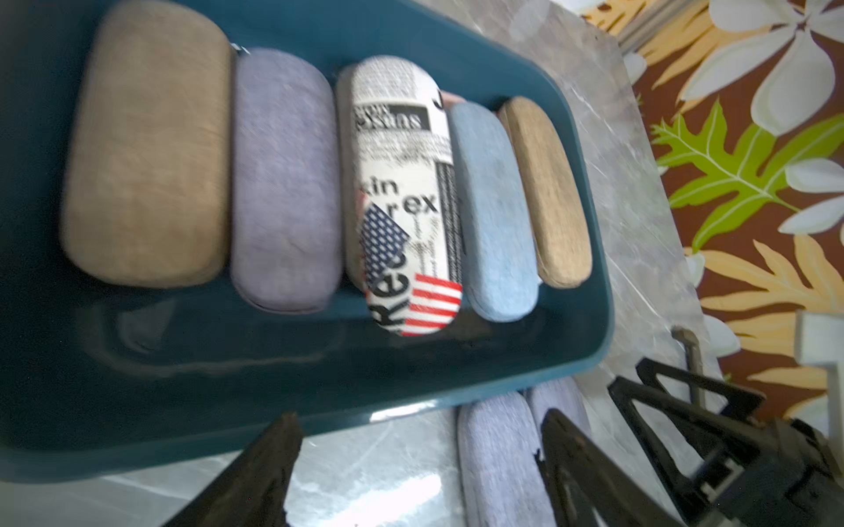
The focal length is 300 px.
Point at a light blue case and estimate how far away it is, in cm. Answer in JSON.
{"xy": [499, 262], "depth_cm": 19.3}
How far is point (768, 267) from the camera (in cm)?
45.2
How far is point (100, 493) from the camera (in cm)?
13.9
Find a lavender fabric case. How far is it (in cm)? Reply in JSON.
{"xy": [285, 178], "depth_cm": 16.9}
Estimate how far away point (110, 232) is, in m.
0.13
